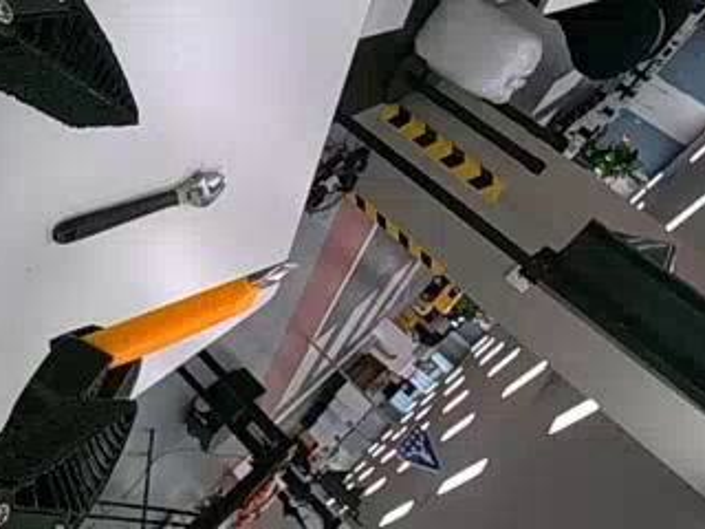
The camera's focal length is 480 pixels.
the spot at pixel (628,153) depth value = 10424 mm
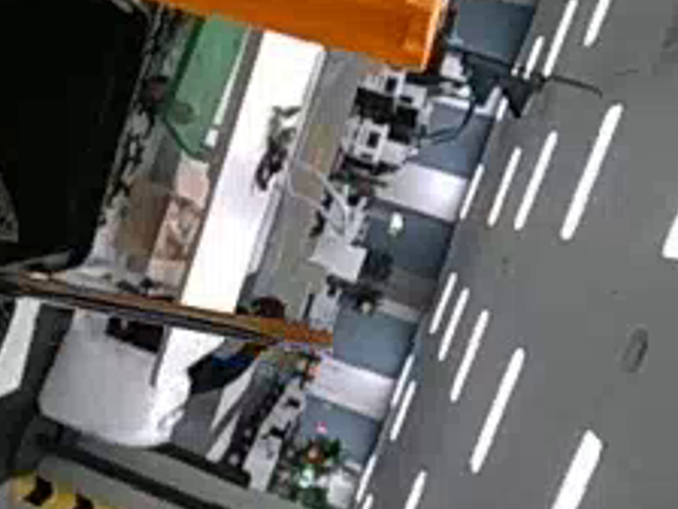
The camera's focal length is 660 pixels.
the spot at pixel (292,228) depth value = 7543 mm
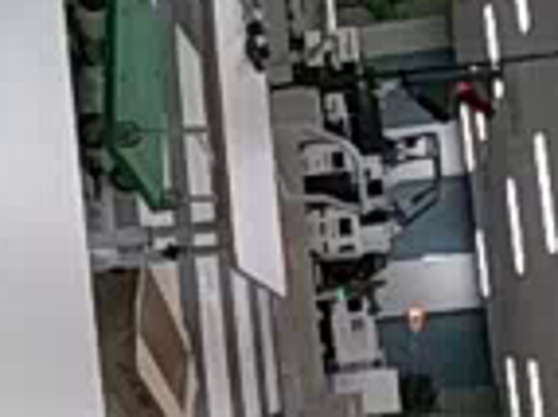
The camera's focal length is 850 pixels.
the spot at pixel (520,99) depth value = 9490 mm
